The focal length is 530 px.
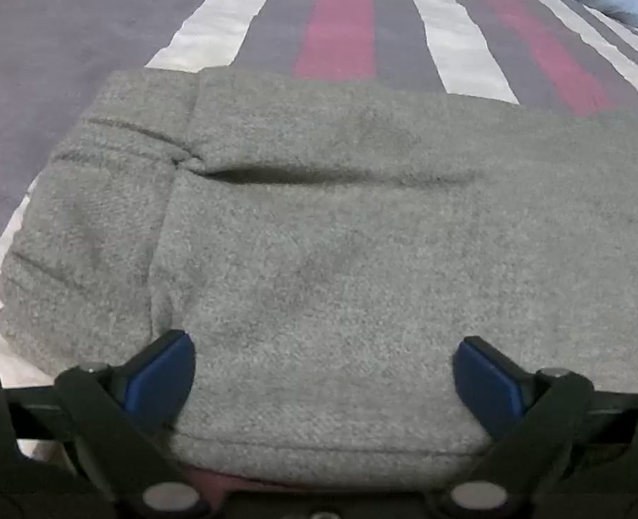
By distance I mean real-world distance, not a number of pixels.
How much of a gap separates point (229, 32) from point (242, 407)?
31.4 cm

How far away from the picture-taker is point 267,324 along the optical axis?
15.0 centimetres

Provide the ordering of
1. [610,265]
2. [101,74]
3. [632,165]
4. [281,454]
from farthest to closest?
1. [101,74]
2. [632,165]
3. [610,265]
4. [281,454]

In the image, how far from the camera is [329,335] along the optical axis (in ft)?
0.50

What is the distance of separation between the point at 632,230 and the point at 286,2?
0.36 meters

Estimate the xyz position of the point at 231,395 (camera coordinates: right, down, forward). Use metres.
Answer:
(-0.023, 0.035, 0.132)

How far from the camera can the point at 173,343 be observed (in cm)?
12.3

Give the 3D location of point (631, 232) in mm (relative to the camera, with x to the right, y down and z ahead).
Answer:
(140, -10, 206)

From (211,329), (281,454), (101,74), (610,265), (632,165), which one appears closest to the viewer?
(281,454)

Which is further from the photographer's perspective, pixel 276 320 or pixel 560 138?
pixel 560 138

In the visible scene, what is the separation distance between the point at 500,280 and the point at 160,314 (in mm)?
113

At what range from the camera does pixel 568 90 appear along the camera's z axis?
35.8 centimetres

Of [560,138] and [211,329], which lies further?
[560,138]

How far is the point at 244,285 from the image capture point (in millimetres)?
158

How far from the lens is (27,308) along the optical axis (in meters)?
0.14

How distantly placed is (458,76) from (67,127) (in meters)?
0.26

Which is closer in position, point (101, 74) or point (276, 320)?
point (276, 320)

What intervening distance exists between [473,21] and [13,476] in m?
0.52

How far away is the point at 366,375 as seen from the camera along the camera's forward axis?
142mm

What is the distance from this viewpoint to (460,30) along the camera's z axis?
42.9cm

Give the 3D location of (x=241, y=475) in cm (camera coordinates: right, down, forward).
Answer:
(-1.9, 5.3, 12.1)

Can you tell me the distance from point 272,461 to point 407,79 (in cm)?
27.1

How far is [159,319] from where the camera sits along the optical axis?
14.6 cm
